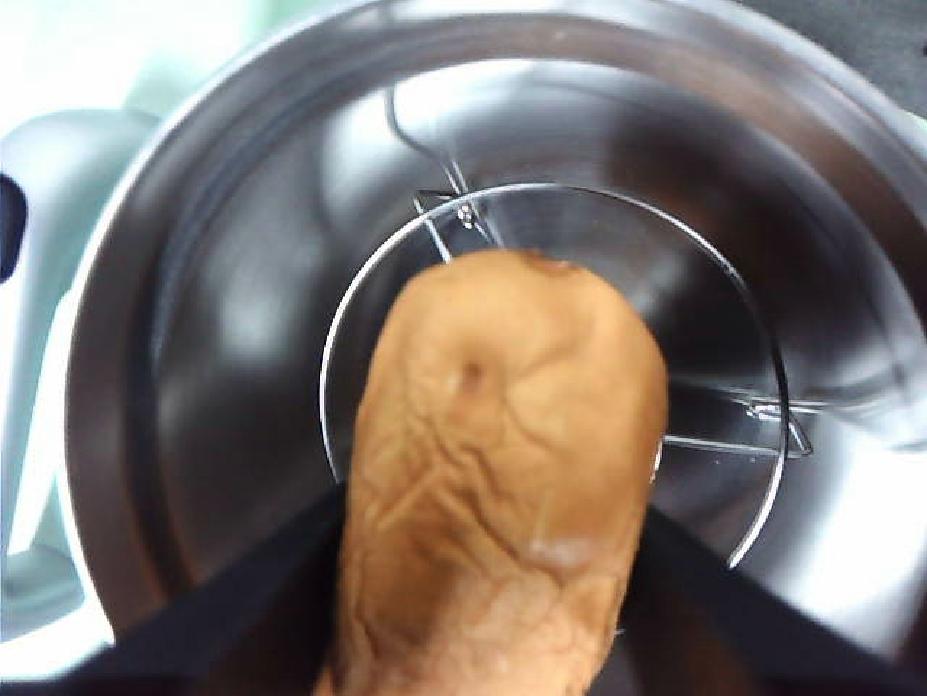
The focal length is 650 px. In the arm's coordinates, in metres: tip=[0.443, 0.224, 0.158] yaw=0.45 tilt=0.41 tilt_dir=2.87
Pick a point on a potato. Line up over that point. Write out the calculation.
Potato: pixel (500, 477)
Spot straight below the gripper: (480, 502)
Gap right in the picture ≈ 0.014 m
Gap up in the picture ≈ 0.018 m
Picture right, in the arm's axes = (cos(yaw), sin(yaw)) = (cos(0.45), sin(0.45)) = (0.900, 0.435)
Picture up, in the arm's axes = (-sin(yaw), cos(yaw)) = (-0.435, 0.900)
Move = gap right × picture right + gap up × picture up = 0.014 × (0.900, 0.435) + 0.018 × (-0.435, 0.900) = (0.005, 0.022) m
New position = tip + move = (0.443, 0.224) + (0.005, 0.022) = (0.448, 0.246) m
Length of the move = √(0.005² + 0.022²) = 0.023 m
Lined up already (within 0.02 m)? 0.023 ≥ 0.02, so no
